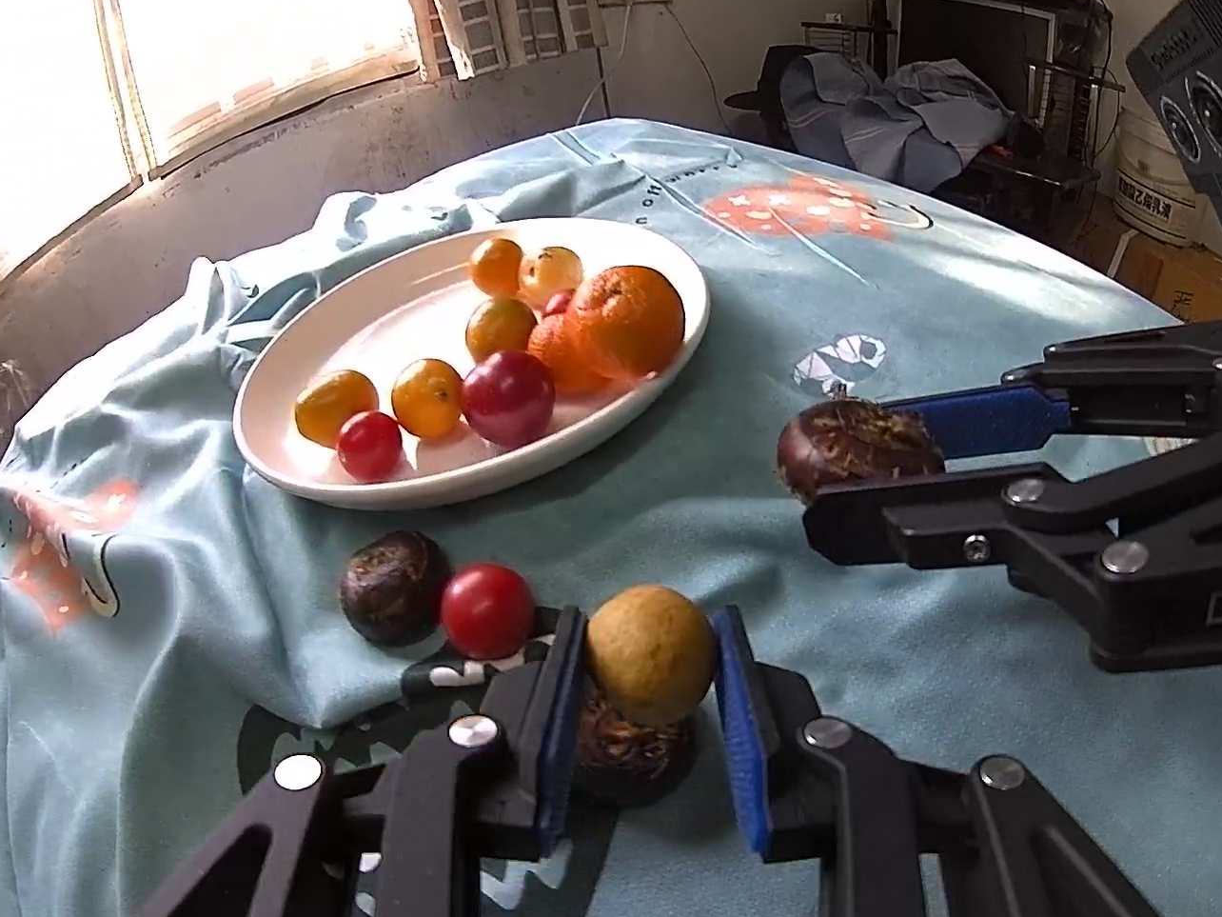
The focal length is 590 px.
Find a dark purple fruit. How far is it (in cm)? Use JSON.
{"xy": [396, 580], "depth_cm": 18.0}
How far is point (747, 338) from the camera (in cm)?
28.8
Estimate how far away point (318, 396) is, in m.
0.233
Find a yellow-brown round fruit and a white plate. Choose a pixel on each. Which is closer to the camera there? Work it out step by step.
Yellow-brown round fruit: pixel (649, 644), depth: about 10.6 cm
White plate: pixel (406, 308), depth: about 34.7 cm
Comparison: 10.6 < 34.7
Closer: yellow-brown round fruit
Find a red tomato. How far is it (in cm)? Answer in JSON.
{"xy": [485, 601], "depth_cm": 17.2}
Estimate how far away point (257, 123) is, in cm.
70.5
